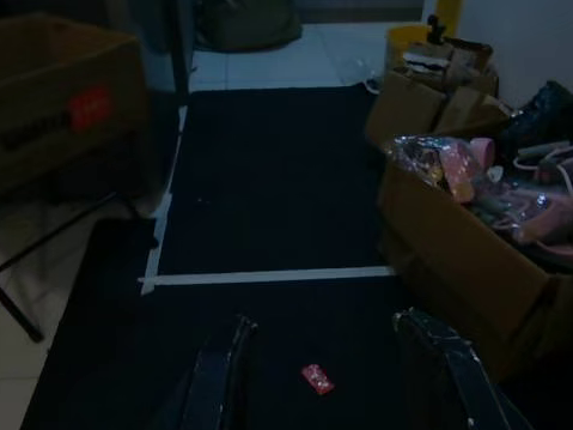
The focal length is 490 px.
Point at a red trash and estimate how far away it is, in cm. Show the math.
Location: (317, 379)
Edge pixels: (308, 367), (327, 390)
Span in the image = sqrt((327 - 308)^2 + (390 - 367)^2) = 30 px
Real span ≈ 6.4 cm
Depth = focal length * real span / span in the image = 490 * 6.4 / 30 = 104.5 cm
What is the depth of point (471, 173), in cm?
97.1
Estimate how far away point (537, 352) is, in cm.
92.2
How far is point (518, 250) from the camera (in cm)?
88.3
